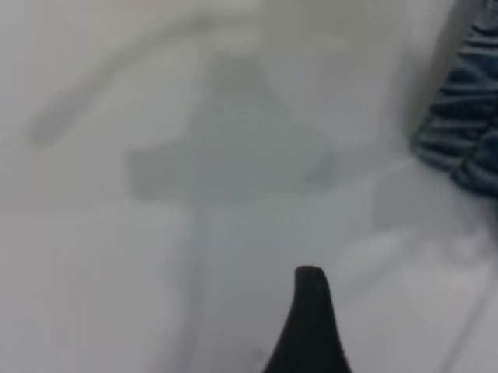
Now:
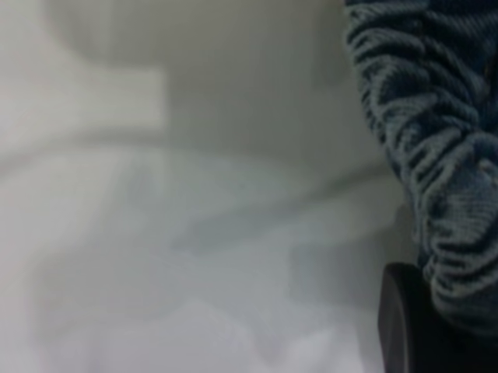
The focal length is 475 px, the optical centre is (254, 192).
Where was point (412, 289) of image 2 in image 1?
on the gripper
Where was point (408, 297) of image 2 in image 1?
on the gripper
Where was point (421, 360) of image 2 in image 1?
on the gripper
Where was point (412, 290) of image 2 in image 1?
on the gripper
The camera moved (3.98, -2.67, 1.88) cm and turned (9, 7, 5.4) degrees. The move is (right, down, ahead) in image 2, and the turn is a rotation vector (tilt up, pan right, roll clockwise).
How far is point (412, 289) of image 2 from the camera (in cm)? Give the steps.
In image 1: it moves with the camera, so can't triangulate
Depth ≈ 11.1 cm
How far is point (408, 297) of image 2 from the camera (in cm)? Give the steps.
In image 1: it moves with the camera, so can't triangulate
Depth ≈ 10.8 cm
